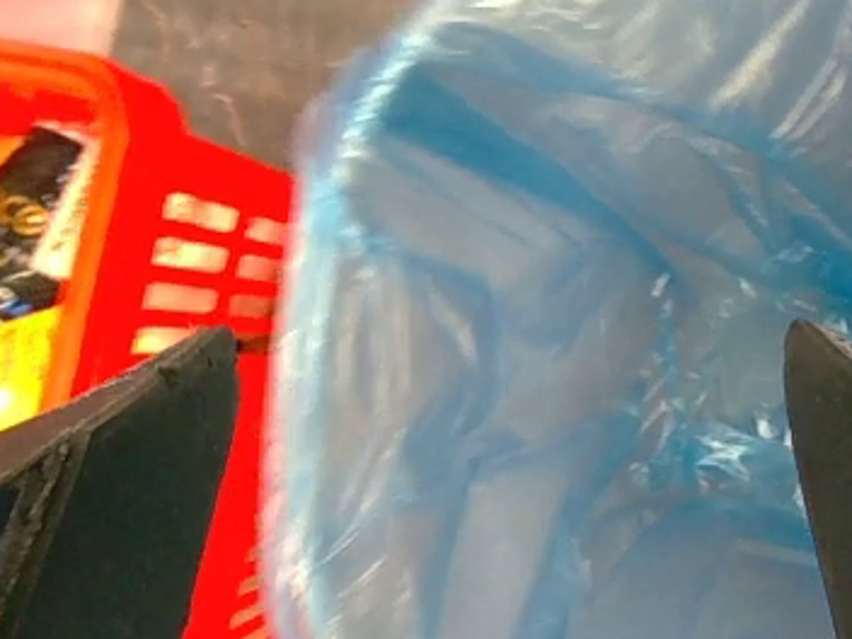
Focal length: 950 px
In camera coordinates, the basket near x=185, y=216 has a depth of 32 centimeters.
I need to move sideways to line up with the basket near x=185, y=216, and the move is 11 centimeters to the left.
